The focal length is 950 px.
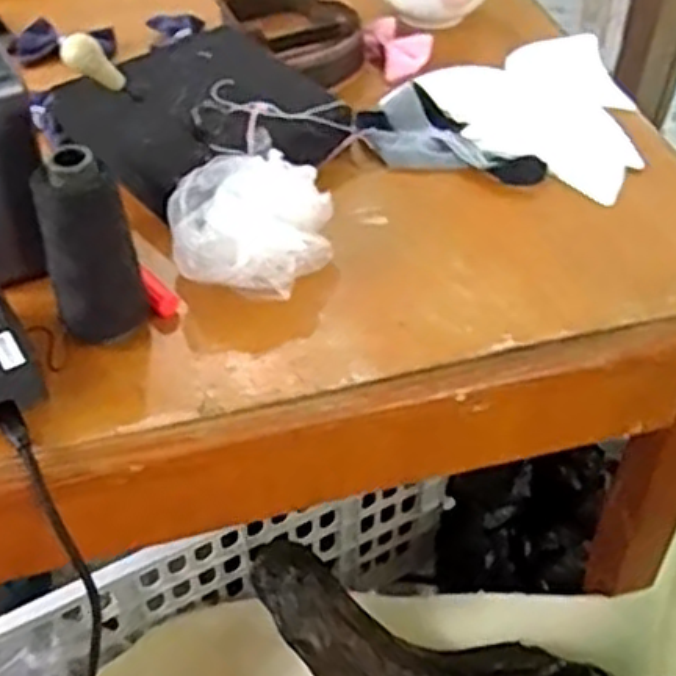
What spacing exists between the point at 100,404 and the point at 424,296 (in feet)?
0.649

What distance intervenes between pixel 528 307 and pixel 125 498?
0.833 ft

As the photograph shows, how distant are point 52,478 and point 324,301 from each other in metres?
0.184

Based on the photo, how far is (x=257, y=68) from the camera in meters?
0.700

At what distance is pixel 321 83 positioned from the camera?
728mm

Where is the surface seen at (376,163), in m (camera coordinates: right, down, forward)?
(0.027, -0.122, 0.664)

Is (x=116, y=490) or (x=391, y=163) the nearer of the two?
(x=116, y=490)

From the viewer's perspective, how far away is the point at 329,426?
0.517m

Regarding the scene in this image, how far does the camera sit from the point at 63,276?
49.2cm

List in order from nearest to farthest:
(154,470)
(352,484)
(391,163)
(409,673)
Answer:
(154,470) → (352,484) → (391,163) → (409,673)

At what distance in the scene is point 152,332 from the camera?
53.6 centimetres

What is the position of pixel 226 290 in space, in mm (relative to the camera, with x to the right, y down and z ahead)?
(-66, -28, 562)

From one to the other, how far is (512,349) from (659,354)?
0.096 meters

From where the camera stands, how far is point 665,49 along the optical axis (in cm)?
130.6

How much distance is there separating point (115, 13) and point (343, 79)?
0.223m

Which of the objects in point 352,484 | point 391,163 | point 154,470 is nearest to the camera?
point 154,470

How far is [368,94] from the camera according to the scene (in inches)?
28.92

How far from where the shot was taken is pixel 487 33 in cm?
78.1

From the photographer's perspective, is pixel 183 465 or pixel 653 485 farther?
pixel 653 485

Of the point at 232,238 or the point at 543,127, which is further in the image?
the point at 543,127

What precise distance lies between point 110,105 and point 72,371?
211 mm

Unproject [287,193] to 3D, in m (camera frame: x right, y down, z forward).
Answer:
(-0.030, -0.085, 0.562)

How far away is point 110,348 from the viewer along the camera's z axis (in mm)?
529
